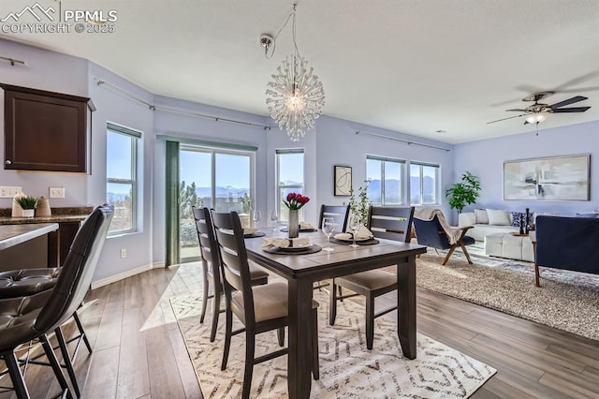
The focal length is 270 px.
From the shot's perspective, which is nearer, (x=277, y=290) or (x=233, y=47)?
(x=277, y=290)

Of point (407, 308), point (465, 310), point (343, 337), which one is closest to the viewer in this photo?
point (407, 308)

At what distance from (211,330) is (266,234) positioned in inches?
34.6

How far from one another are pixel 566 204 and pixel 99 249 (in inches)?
319

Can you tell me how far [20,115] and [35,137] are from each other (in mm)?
222

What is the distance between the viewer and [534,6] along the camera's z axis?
2131mm

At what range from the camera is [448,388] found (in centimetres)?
152

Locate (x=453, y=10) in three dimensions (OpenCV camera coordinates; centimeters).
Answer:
(125, -153, 219)

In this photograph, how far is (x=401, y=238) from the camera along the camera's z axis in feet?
7.13

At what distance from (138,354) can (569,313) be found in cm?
366

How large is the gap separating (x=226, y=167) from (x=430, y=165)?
5.46 metres

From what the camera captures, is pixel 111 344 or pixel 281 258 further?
pixel 111 344

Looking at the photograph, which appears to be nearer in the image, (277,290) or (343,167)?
(277,290)

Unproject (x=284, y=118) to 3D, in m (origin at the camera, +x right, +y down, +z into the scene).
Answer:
(-0.16, -0.85, 2.82)

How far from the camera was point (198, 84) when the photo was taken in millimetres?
3693

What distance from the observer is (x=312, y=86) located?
257 cm

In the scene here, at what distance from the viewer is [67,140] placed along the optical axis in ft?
9.24

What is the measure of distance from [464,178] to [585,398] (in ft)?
21.8

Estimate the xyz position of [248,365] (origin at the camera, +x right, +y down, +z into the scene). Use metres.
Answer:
(-0.26, 0.84, 1.37)

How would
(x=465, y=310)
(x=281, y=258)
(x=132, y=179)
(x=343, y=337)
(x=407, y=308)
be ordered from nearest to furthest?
1. (x=281, y=258)
2. (x=407, y=308)
3. (x=343, y=337)
4. (x=465, y=310)
5. (x=132, y=179)

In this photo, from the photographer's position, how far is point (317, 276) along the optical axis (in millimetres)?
1377

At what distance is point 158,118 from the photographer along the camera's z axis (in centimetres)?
411

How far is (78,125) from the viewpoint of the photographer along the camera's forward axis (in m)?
2.86
